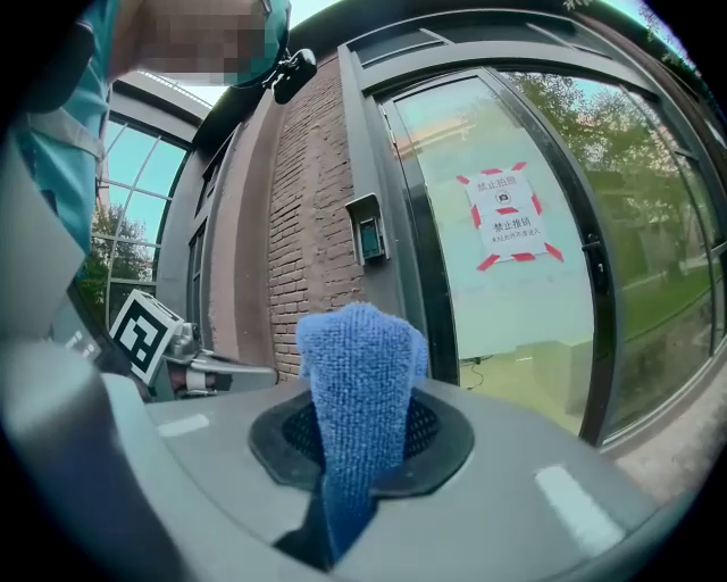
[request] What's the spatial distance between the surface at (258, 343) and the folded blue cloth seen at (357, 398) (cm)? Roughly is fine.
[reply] 127 centimetres
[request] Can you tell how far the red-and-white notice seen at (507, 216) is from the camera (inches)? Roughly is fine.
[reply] 23 inches
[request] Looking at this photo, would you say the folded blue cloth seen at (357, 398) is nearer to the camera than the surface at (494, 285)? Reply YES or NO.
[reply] YES
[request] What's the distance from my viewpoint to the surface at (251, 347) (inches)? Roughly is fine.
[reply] 39 inches
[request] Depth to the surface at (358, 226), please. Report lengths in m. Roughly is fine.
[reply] 0.67 metres
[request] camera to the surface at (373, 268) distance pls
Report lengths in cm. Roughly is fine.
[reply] 66 centimetres
